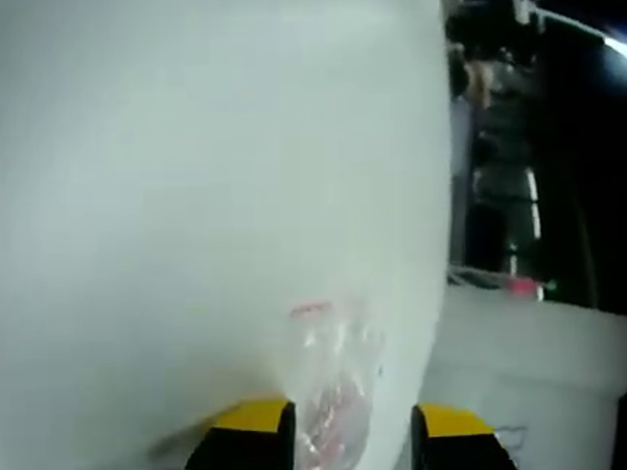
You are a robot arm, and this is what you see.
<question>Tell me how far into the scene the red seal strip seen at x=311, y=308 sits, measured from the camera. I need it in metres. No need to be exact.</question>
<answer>Around 0.13 m</answer>
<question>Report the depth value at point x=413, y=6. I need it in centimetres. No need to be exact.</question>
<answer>Around 23 cm</answer>
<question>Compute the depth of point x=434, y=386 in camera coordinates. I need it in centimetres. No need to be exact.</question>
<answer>Around 196 cm</answer>
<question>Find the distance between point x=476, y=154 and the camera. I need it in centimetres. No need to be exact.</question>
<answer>Around 209 cm</answer>
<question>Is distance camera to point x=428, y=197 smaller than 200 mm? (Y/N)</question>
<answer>N</answer>
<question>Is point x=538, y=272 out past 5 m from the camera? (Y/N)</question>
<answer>N</answer>
